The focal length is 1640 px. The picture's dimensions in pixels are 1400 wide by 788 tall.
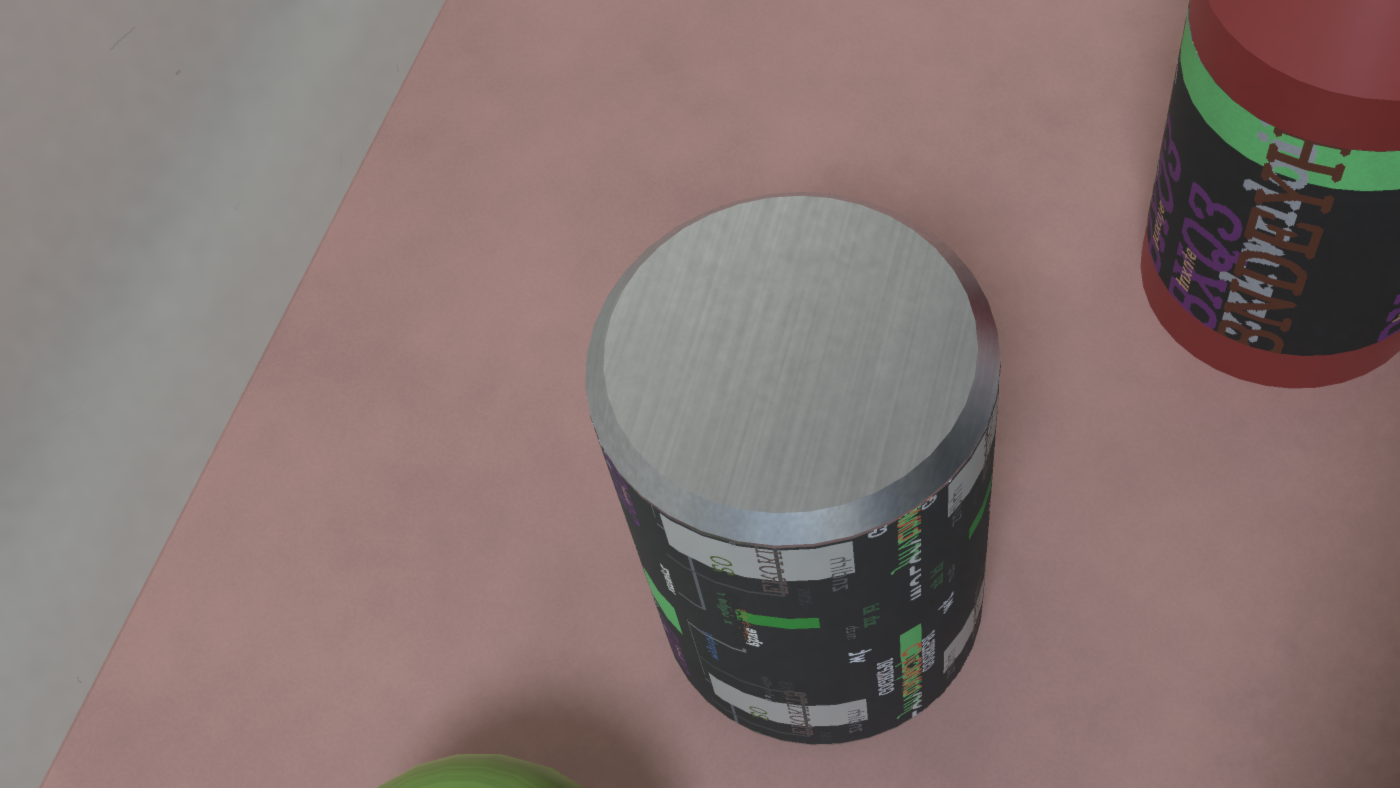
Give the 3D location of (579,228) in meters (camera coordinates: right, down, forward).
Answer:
(-0.033, -0.045, 0.447)

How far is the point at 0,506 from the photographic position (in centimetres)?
42.6

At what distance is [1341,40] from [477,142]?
244 millimetres

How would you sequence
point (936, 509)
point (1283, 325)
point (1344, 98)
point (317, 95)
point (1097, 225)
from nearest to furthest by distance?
1. point (936, 509)
2. point (1344, 98)
3. point (1283, 325)
4. point (1097, 225)
5. point (317, 95)

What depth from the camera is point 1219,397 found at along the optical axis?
398mm

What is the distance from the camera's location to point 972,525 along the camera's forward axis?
12.06 inches

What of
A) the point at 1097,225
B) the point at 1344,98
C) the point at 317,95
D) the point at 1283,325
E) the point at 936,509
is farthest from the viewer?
the point at 317,95

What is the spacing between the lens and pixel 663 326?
29.4 cm

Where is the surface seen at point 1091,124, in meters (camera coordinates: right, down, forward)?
(0.106, -0.073, 0.444)

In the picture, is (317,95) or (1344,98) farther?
(317,95)

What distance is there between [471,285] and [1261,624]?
217mm

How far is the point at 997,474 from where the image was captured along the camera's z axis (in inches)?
15.51

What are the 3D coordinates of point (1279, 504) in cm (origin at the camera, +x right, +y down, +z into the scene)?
(13.5, 2.6, 38.1)

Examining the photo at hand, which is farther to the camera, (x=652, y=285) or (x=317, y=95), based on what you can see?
(x=317, y=95)

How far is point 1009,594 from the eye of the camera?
378 millimetres

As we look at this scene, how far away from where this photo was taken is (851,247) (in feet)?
0.98

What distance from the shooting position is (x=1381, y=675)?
35.8cm

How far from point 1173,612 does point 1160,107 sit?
148 millimetres

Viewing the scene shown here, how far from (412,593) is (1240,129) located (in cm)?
21.5

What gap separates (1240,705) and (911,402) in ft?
0.43

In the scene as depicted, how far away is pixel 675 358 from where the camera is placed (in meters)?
0.29

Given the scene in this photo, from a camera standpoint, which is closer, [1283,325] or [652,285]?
[652,285]

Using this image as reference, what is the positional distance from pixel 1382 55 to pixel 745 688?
17.4 cm
